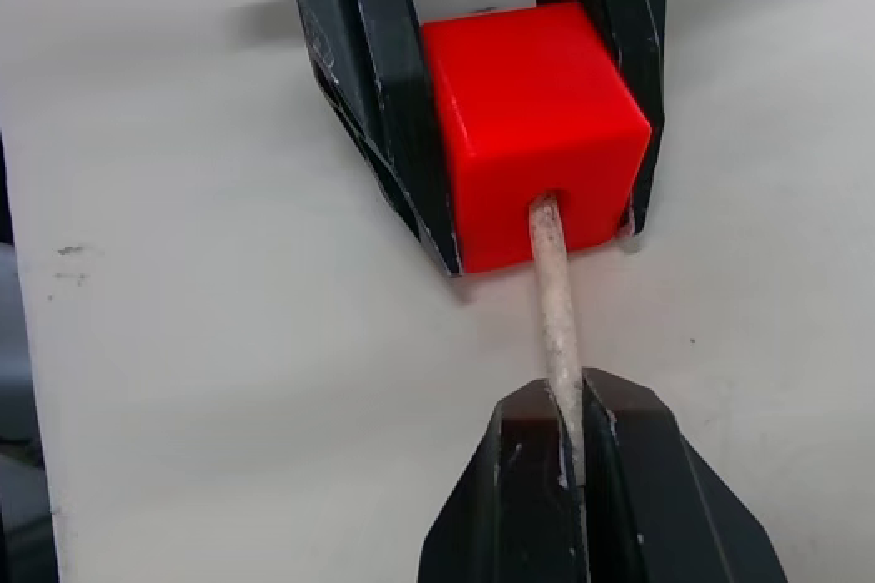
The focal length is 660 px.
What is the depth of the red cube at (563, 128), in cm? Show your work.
Real span: about 3.0 cm
Edges: (445, 149), (642, 115)
Apparent span = sqrt((642 - 445)^2 + (149 - 115)^2) = 200 px
Distance from the camera = focal length * real span / apparent span = 660 * 3.0 / 200 = 9.9 cm
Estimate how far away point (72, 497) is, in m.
0.094
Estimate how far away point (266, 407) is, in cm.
10.1
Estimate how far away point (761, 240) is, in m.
0.120
